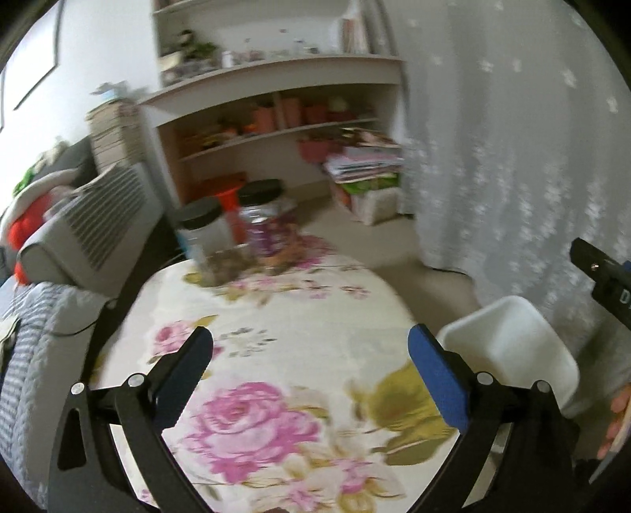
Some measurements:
1. From where the camera stands, is pixel column 122, row 193 or pixel column 325, row 340 closer?
Options: pixel column 325, row 340 | pixel column 122, row 193
pixel column 325, row 340
2. Which of pixel column 356, row 118 and pixel column 396, row 369 is the camera farther from?
Options: pixel column 356, row 118 | pixel column 396, row 369
pixel column 356, row 118
3. If I drew a straight line from pixel column 475, row 137 to pixel column 396, row 369, how long would it be?
Options: 132 cm | 39 cm | 59 cm | 88 cm
59 cm
